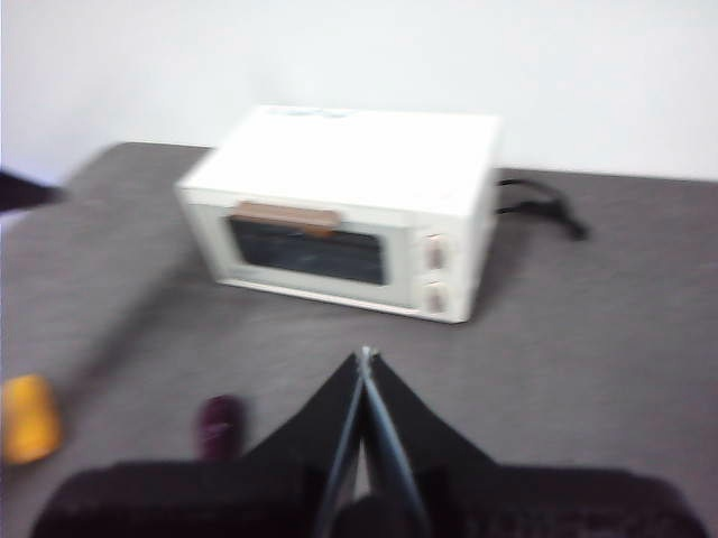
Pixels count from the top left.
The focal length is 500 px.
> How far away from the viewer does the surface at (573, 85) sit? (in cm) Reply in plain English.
Depth: 81.4 cm.
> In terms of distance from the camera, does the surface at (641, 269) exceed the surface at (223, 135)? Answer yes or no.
no
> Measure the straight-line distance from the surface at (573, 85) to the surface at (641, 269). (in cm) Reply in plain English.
I'd say 31.3 cm.
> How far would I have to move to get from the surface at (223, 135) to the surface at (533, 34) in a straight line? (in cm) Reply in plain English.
Looks like 62.5 cm.
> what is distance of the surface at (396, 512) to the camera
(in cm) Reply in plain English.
I'd say 8.8 cm.
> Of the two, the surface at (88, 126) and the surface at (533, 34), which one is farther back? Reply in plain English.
The surface at (88, 126) lies farther out.
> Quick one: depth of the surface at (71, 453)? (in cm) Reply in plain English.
Approximately 59.5 cm.
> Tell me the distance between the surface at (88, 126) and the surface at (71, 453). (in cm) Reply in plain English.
Straight line: 81.0 cm.
